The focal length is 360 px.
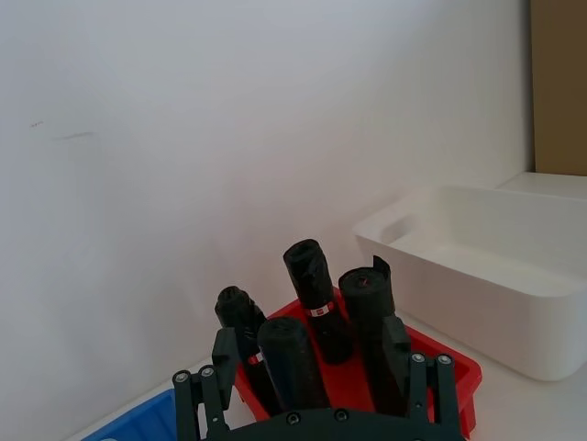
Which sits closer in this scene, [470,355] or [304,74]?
[470,355]

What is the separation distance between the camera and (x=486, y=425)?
1.090 ft

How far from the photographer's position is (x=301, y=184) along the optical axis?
0.566m

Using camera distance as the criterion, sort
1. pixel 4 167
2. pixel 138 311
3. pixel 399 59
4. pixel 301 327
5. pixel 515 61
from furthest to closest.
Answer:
pixel 515 61 > pixel 399 59 > pixel 138 311 > pixel 4 167 > pixel 301 327

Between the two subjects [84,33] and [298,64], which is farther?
[298,64]

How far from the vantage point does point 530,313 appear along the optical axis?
1.040ft

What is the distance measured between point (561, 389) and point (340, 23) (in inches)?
21.19

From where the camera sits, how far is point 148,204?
1.517ft

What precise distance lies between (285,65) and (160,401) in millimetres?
456

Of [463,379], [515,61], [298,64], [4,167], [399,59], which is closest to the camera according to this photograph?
[463,379]

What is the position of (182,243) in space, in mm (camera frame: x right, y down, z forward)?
(-153, 37, 492)

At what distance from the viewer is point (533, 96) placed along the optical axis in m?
0.766

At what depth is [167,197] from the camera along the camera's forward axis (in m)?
0.472

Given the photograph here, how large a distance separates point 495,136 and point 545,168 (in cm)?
13.7

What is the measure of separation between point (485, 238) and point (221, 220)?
1.310 ft

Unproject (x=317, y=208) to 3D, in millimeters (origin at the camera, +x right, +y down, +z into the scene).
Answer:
(37, -12, 588)

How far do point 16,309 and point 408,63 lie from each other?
0.673m

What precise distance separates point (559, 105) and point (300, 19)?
1.866ft

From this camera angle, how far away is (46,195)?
40.7 cm

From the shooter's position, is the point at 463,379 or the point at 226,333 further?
the point at 463,379

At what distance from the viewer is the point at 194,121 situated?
47.4 cm

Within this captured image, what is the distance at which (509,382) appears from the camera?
0.363m

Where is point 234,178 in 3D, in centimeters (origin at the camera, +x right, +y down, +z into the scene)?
(-8.6, -5.2, 51.2)
